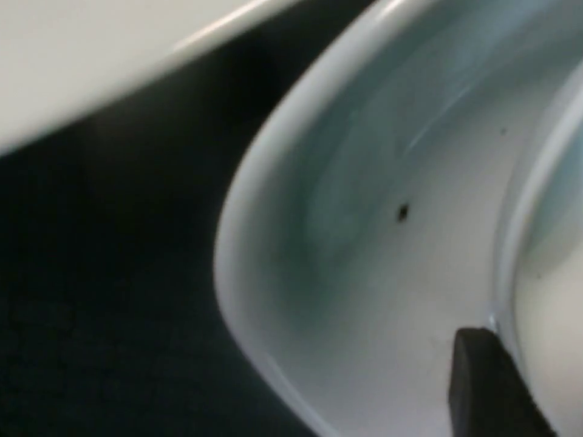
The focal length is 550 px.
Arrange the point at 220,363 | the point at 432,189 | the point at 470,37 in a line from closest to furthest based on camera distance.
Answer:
1. the point at 470,37
2. the point at 432,189
3. the point at 220,363

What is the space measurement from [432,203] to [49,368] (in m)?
0.10

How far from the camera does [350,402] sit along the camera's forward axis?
12.2 centimetres

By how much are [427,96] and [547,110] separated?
2.6 cm

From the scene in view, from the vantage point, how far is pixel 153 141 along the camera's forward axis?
107 mm

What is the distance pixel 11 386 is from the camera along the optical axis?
141 millimetres

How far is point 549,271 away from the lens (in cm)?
12.0

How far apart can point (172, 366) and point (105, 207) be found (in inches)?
1.83

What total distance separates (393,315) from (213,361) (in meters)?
0.05

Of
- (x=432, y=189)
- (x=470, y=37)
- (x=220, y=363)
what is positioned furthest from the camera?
(x=220, y=363)

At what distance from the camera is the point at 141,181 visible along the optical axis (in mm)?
111

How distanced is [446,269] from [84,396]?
0.10m

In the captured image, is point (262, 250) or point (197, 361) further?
point (197, 361)

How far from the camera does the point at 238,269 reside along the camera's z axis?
107 millimetres

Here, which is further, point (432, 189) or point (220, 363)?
point (220, 363)

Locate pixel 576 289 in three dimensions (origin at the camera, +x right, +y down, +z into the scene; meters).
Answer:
(0.064, 0.016, 0.120)

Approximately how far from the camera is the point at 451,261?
0.397 ft

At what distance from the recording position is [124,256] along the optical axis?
4.74 inches

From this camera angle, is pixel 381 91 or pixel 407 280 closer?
pixel 381 91

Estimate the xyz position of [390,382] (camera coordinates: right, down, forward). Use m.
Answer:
(0.023, 0.038, 0.124)

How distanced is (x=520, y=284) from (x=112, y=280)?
0.294ft

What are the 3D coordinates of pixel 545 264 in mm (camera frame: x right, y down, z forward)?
(57, 10, 120)

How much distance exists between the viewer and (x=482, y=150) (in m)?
0.11
